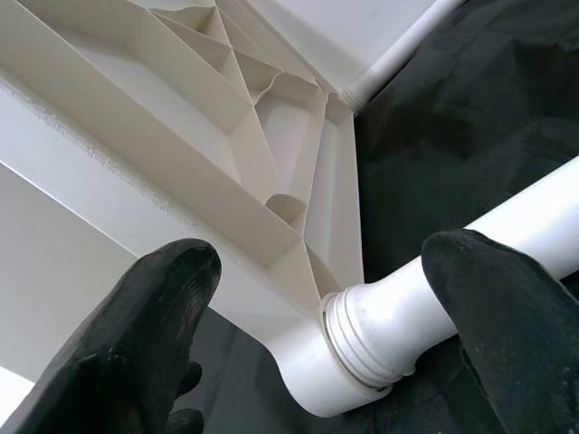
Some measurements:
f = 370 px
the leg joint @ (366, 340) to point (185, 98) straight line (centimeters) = 20.4
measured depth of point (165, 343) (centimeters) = 6.9
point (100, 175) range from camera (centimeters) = 15.0
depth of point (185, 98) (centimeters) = 26.4
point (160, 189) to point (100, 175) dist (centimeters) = 2.4
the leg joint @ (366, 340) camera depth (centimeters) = 16.3
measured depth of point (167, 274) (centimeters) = 7.3
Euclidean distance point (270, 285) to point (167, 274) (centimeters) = 9.9
